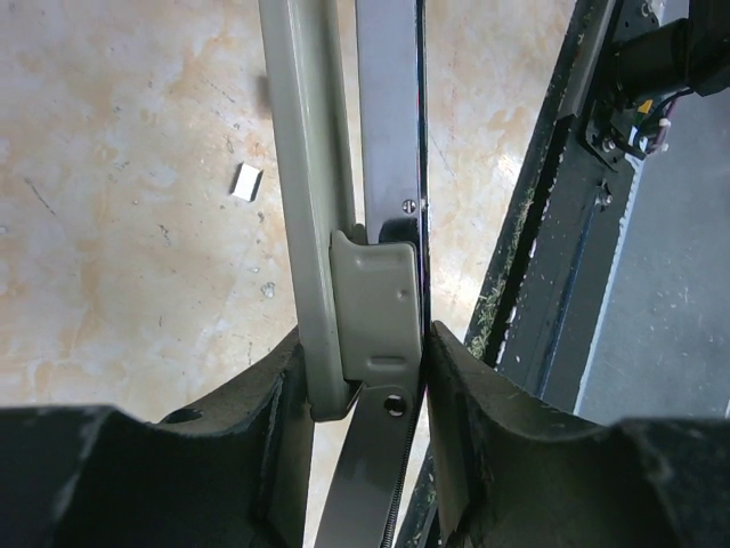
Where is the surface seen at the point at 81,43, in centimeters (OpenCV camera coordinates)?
(-14.0, -11.2, 21.4)

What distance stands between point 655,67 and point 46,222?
49.4cm

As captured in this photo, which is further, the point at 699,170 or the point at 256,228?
the point at 699,170

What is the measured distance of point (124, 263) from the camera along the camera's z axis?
0.225 metres

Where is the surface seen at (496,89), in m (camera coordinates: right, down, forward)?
(0.105, -0.155, 0.371)

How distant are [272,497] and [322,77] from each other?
0.093m

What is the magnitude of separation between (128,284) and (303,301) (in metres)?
0.157

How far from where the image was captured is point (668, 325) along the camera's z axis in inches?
20.73

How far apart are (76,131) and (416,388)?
208 millimetres

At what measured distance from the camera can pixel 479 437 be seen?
0.068 metres

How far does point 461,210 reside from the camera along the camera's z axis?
351 millimetres

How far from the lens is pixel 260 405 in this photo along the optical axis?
0.079 m

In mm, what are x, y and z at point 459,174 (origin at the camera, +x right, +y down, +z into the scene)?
(69, -79, 349)

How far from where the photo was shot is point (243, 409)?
78 mm

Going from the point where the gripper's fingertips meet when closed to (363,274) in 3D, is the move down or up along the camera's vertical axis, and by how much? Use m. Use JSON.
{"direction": "up", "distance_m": 0.019}

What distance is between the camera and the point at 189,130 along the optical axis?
24.1 cm

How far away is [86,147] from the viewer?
0.705 ft

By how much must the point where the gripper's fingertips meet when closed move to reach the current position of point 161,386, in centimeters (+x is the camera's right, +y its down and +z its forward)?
(-11.2, 4.0, 8.6)

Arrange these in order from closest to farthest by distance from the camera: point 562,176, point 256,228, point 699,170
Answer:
point 256,228 < point 562,176 < point 699,170

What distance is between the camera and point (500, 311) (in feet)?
1.255

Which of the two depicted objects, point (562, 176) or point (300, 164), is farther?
point (562, 176)

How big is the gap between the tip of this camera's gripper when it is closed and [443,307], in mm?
199

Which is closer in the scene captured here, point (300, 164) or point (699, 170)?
point (300, 164)

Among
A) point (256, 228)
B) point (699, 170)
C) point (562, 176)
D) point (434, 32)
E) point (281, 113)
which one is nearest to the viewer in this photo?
point (281, 113)

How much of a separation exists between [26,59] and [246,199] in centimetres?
11.6

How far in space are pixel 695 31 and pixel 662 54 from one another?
30 mm

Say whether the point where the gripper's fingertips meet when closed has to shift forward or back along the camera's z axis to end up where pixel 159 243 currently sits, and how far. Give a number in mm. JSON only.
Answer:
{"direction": "forward", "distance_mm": 84}
